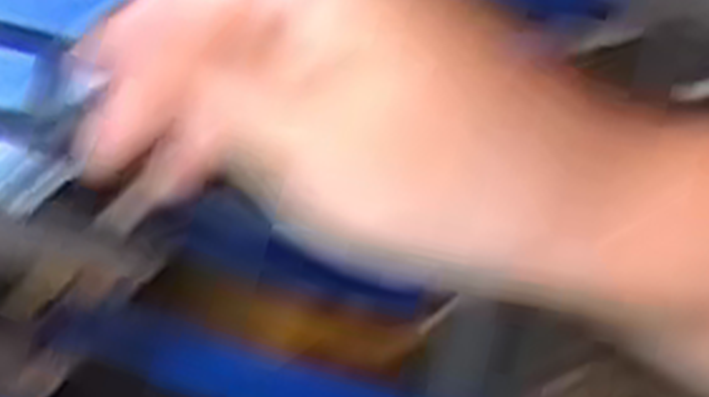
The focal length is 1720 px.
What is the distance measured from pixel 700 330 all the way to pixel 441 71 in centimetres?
8.1

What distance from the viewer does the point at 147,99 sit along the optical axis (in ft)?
1.218

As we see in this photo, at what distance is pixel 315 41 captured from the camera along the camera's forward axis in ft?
1.120

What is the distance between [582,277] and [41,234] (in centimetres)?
16.2

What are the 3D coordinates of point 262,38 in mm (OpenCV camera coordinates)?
(-19, -32, 347)

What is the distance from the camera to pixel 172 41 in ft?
1.175

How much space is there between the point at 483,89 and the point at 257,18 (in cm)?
4.8

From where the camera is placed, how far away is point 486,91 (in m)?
0.354

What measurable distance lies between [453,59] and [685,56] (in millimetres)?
1823

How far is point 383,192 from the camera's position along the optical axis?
1.149 feet

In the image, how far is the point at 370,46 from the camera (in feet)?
1.120

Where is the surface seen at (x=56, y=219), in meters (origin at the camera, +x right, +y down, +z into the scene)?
(-0.080, 0.006, 0.457)

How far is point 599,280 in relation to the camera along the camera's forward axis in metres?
0.361

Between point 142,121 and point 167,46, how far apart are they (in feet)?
0.074

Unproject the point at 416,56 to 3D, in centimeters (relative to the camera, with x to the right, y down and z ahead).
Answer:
(1.2, -2.8, 34.5)

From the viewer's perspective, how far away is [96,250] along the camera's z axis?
45.1cm

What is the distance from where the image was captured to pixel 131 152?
0.382 meters

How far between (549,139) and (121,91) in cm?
9.4
